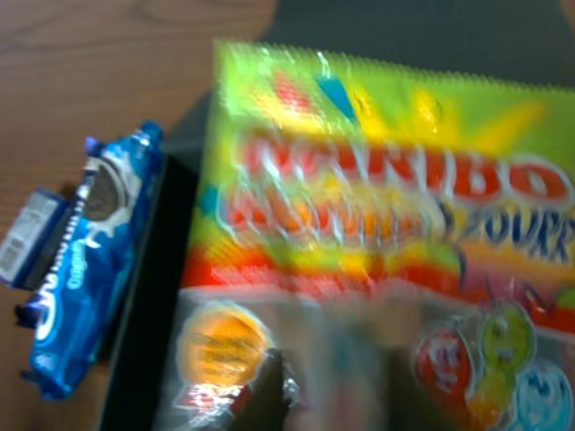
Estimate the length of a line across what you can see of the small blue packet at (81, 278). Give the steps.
Actual span ≈ 17.8 cm
Edge pixels: (41, 386), (138, 129)
Apparent span = sqrt((138 - 41)^2 + (386 - 129)^2) = 275 px
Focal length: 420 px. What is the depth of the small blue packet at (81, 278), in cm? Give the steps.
Depth = focal length * actual span / apparent span = 420 * 17.8 / 275 = 27.2 cm
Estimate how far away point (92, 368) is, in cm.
28.3
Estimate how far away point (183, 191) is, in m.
0.23
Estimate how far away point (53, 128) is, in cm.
40.0
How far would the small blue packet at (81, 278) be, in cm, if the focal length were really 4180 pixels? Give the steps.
Depth = focal length * actual span / apparent span = 4180 * 17.8 / 275 = 270.6 cm
